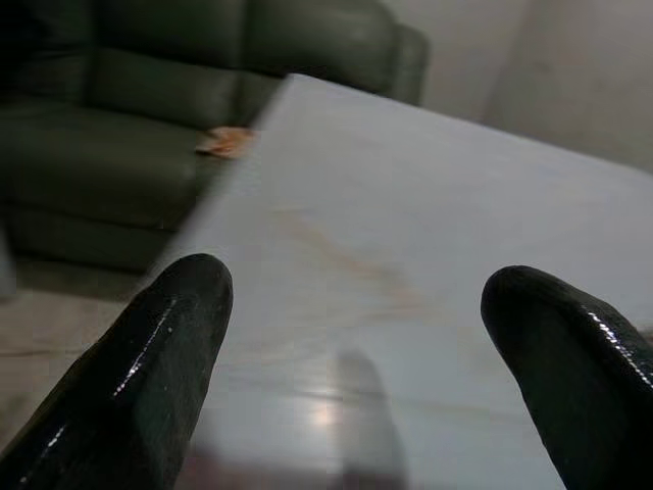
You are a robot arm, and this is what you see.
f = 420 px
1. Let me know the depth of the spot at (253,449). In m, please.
0.139 m
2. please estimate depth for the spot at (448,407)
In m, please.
0.178 m
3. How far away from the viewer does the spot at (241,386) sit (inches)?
6.3 in
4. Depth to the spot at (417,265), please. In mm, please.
279 mm
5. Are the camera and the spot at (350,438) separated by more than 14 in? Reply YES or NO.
NO
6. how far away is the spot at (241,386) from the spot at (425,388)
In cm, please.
8.2 cm
